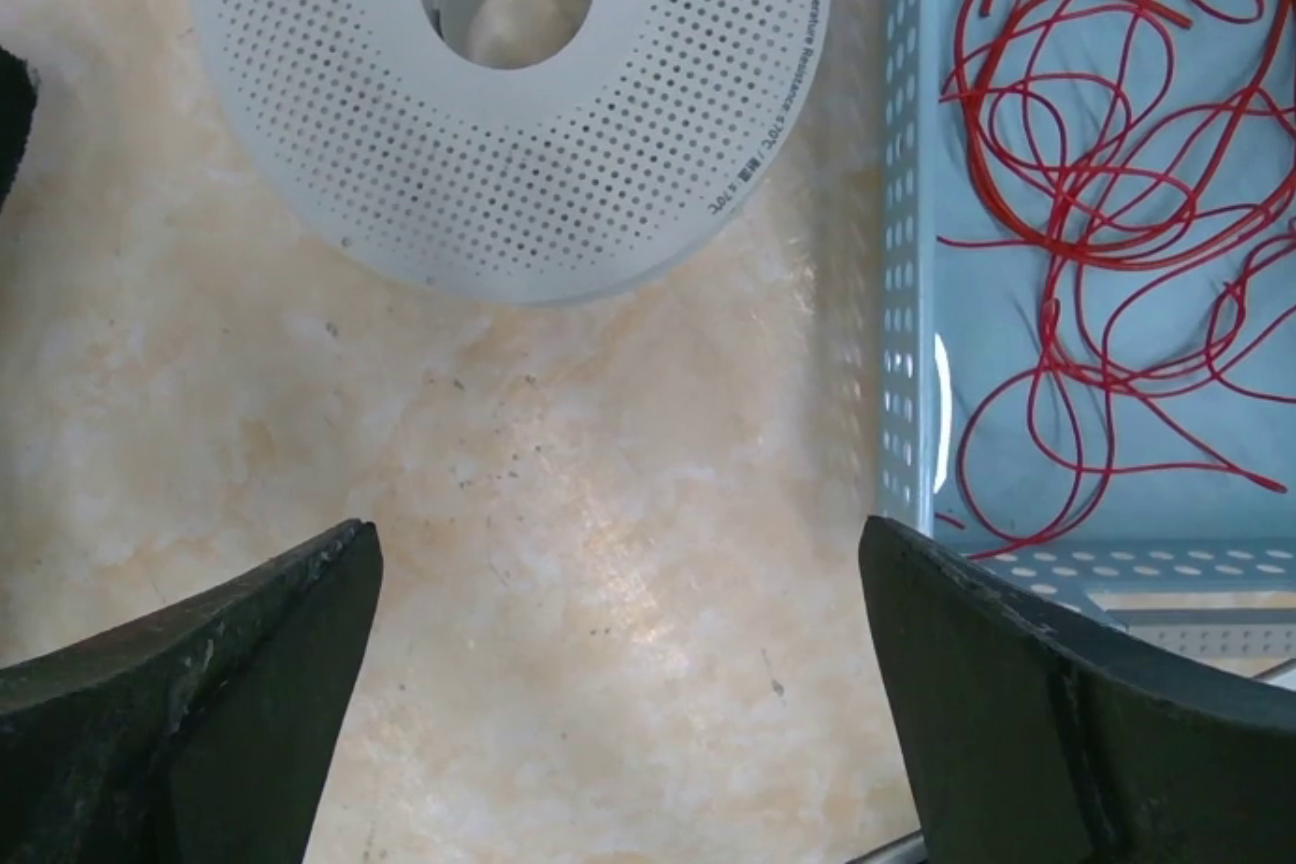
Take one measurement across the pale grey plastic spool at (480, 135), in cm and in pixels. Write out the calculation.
True span ≈ 17.4 cm
Endpoints: (238, 135), (786, 135)
Apparent span = 786 - 238 = 548 px
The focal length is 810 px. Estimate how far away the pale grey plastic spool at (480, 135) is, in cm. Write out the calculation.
Depth = focal length · true span / apparent span = 810 · 17.4 / 548 = 25.7 cm
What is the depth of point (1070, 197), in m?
0.31
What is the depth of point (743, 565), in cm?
33.5
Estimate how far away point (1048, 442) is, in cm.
32.1
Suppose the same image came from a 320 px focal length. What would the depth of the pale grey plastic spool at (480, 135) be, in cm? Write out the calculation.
Depth = focal length · true span / apparent span = 320 · 17.4 / 548 = 10.2 cm
